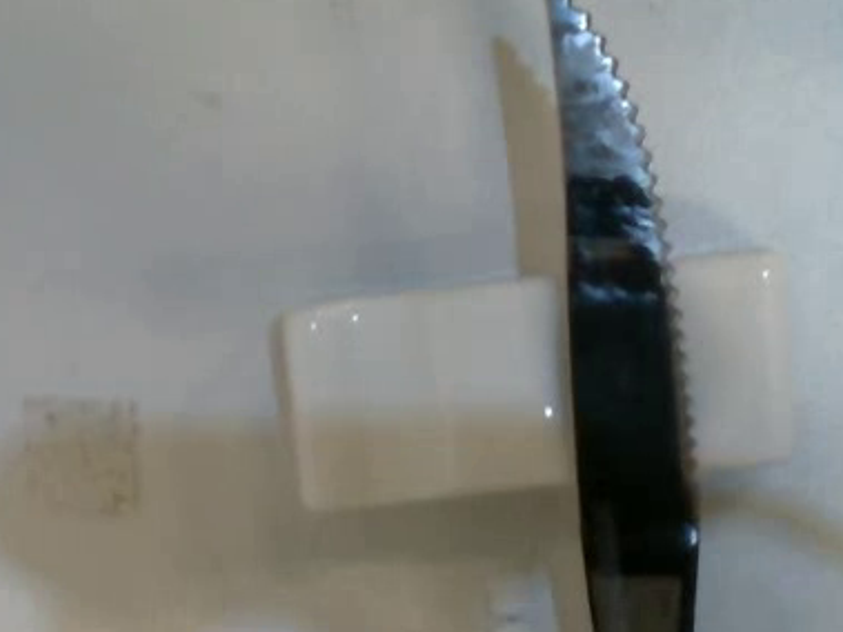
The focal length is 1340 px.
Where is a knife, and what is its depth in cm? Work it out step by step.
Position in the image: (626, 346)
Opposite edges: (578, 478), (691, 467)
Apparent size = √((691 − 578)² + (478 − 467)²) = 114 px
True size ≈ 1.6 cm
Depth = focal length × true size ÷ apparent size = 1340 × 1.6 ÷ 114 = 18.8 cm
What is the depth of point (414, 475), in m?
0.206
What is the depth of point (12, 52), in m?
0.209
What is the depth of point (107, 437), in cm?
21.8
